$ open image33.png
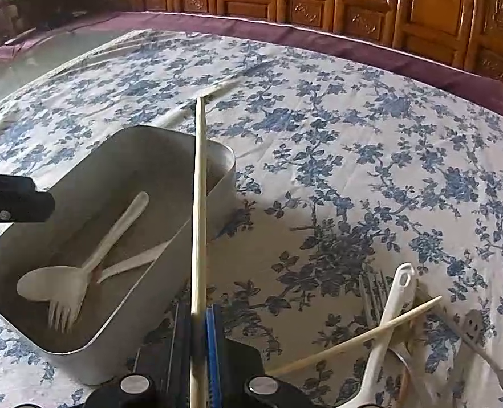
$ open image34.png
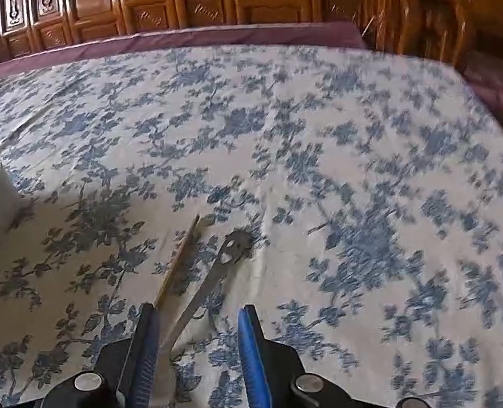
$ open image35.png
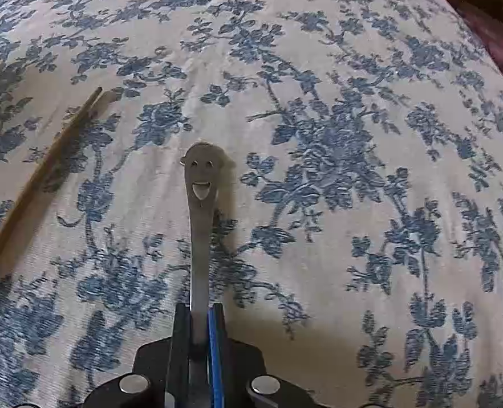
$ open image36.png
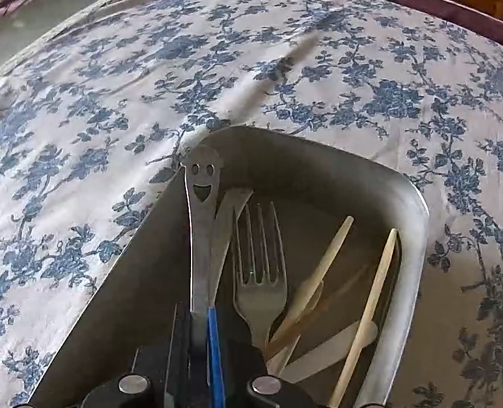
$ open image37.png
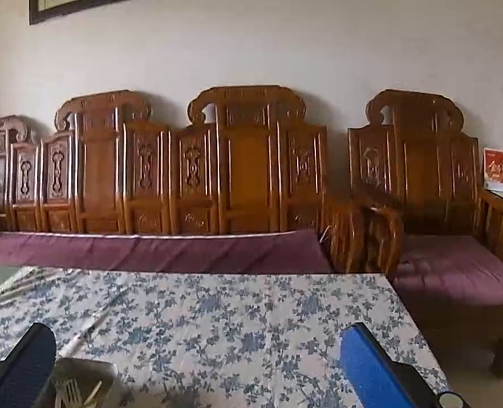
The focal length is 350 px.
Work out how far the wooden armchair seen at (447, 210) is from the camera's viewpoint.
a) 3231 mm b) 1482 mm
b)
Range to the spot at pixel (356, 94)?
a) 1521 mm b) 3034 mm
a)
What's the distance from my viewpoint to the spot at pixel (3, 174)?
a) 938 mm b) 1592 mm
b)
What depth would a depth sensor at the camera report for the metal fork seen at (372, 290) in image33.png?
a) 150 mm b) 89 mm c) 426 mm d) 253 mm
d)
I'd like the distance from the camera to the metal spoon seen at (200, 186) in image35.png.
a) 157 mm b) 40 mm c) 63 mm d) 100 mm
a)
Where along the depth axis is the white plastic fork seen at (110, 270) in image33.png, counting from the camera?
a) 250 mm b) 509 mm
a)
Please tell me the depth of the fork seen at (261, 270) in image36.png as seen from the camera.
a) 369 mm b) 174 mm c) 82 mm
b)
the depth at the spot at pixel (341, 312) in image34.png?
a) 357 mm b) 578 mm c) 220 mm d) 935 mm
c)
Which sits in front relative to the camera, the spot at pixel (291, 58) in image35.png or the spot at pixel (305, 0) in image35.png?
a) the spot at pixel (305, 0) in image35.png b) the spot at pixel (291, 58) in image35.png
b)
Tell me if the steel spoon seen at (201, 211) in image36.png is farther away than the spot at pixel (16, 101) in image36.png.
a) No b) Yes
a)
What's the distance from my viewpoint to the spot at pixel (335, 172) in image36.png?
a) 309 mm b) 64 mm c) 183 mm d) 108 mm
c)
